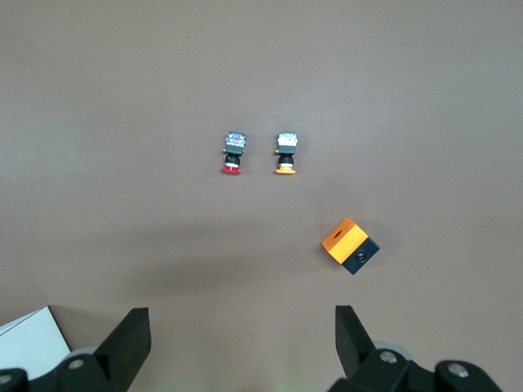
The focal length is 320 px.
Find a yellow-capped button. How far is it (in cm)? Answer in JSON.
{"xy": [286, 152], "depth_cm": 60.2}
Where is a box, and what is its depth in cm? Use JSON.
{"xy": [350, 246], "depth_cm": 57.0}
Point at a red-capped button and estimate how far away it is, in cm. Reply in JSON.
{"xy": [234, 152], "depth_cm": 60.0}
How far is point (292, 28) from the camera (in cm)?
60.2
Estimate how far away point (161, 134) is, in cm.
62.4
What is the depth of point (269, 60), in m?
0.608
